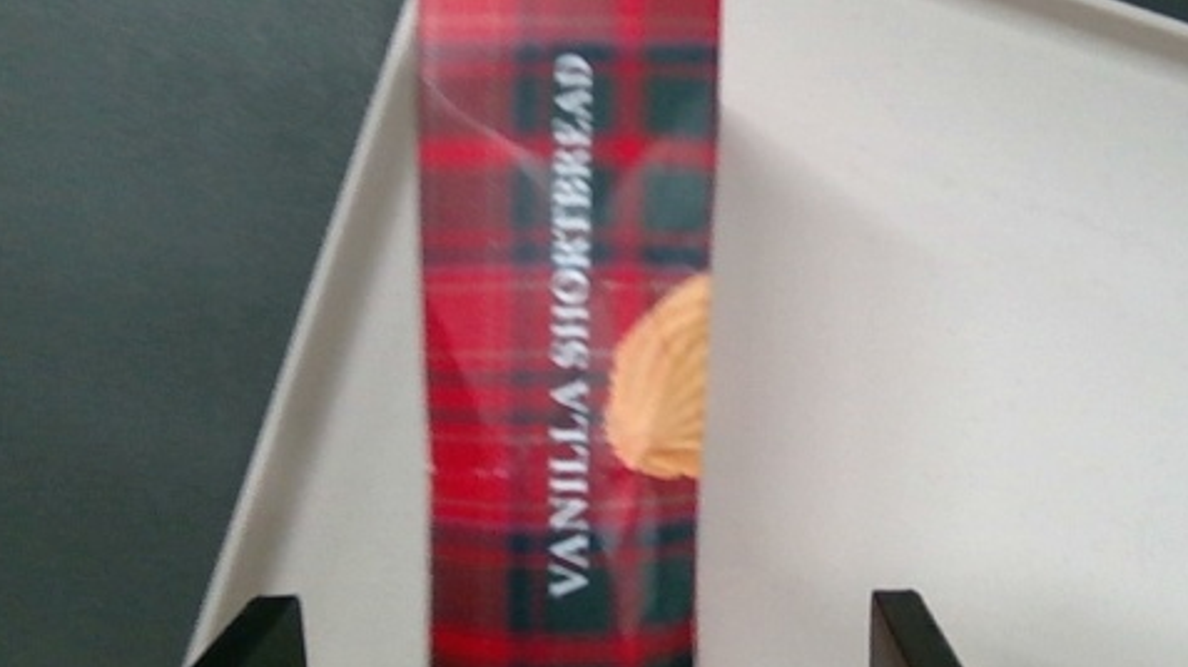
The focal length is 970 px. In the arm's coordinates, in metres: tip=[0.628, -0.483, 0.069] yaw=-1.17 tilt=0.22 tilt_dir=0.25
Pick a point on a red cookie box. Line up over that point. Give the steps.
Red cookie box: pixel (566, 401)
Going straight down, the gripper lands at: (580, 598)
Gap right in the image ≈ 0.000 m
Gap up in the image ≈ 0.035 m
Image right, in the arm's axes = (cos(yaw), sin(yaw)) = (cos(-1.17), sin(-1.17)) = (0.390, -0.921)
Image up, in the arm's axes = (-sin(yaw), cos(yaw)) = (0.921, 0.390)
Move = gap right * image right + gap up * image up = 0.000 * (0.390, -0.921) + 0.035 * (0.921, 0.390) = (0.032, 0.014) m
New position = tip + move = (0.628, -0.483) + (0.032, 0.014) = (0.660, -0.469) m
Distance to move = sqrt(0.032^2 + 0.014^2) = 0.035 m
Already lined up (within 0.02 m)? 0.035 >= 0.02, so no
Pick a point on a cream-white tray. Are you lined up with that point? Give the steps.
Cream-white tray: pixel (1044, 401)
Going straight down, the gripper lands at: (580, 598)
Gap right in the image ≈ 0.108 m
Gap up in the image ≈ 0.028 m
Image right, in the arm's axes = (cos(yaw), sin(yaw)) = (cos(-1.17), sin(-1.17)) = (0.390, -0.921)
Image up, in the arm's axes = (-sin(yaw), cos(yaw)) = (0.921, 0.390)
Move = gap right * image right + gap up * image up = 0.108 * (0.390, -0.921) + 0.028 * (0.921, 0.390) = (0.068, -0.089) m
New position = tip + move = (0.628, -0.483) + (0.068, -0.089) = (0.696, -0.572) m
Distance to move = sqrt(0.068^2 + (-0.089)^2) = 0.112 m
Lined up (within 0.02 m)? 0.112 >= 0.02, so no
